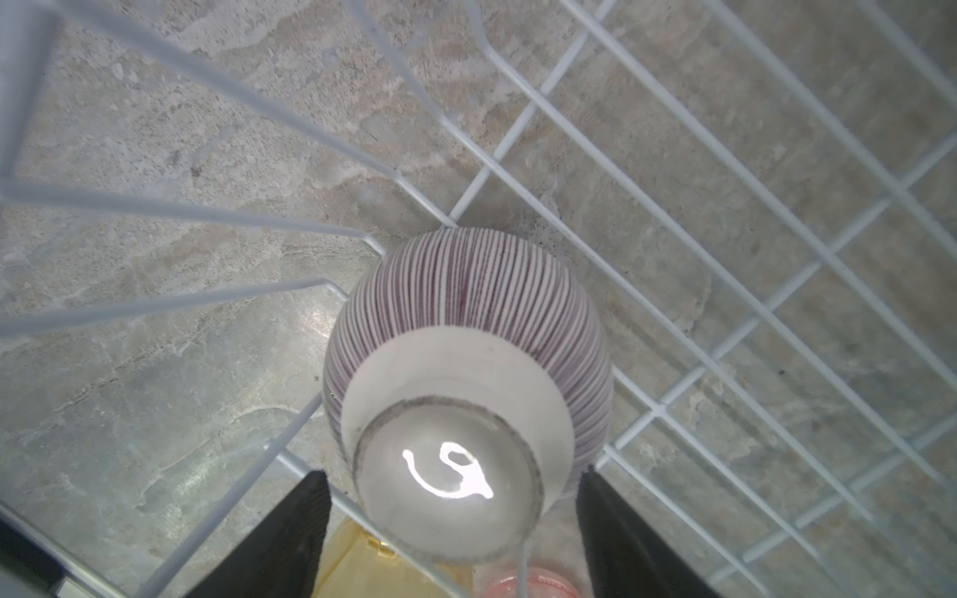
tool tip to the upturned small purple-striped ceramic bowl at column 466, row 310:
1.9 in
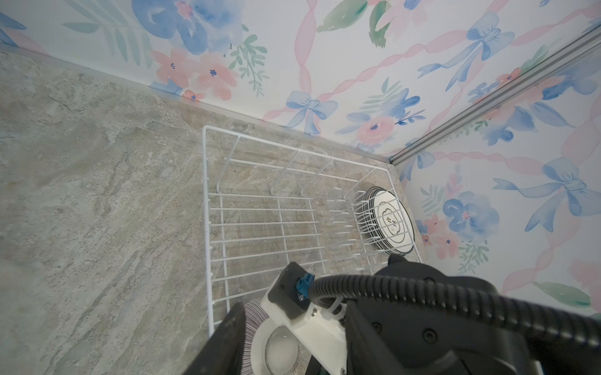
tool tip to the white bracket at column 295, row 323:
3.7 in
